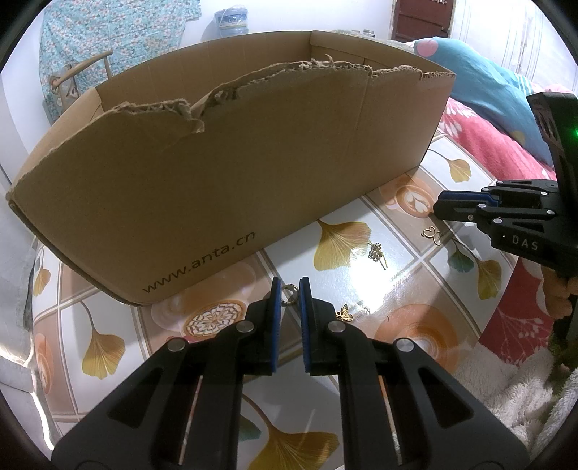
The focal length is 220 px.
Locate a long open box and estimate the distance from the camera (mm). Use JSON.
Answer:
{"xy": [224, 174], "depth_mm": 83}

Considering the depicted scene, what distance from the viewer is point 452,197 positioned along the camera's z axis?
0.15 metres

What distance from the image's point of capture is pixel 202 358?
66 millimetres

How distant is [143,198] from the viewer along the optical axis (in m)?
0.07

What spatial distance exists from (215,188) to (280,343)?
0.287ft

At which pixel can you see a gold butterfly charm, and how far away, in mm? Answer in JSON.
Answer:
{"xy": [345, 313], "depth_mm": 122}

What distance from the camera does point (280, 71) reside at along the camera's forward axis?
6.1 centimetres

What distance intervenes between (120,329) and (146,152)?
5.01 inches

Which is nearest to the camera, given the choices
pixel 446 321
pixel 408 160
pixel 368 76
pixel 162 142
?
pixel 162 142

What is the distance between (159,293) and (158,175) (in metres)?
0.08

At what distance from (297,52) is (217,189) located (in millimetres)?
283

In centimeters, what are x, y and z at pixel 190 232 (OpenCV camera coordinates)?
(-4.7, 0.1, 9.6)

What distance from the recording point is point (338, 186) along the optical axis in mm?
142

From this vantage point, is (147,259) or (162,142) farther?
(147,259)

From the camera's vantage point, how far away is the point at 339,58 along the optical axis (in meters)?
0.22

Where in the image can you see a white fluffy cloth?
(506, 391)

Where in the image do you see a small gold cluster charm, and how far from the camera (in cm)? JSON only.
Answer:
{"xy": [376, 252], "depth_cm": 14.6}

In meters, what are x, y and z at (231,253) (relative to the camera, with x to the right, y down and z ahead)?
(-0.036, 0.014, 0.129)

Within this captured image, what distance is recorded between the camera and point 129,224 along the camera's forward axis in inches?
2.78

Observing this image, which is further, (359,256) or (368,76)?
(359,256)

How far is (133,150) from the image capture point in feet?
0.17

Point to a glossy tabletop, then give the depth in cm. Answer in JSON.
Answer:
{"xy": [365, 289], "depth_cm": 13.0}

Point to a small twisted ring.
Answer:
(290, 294)
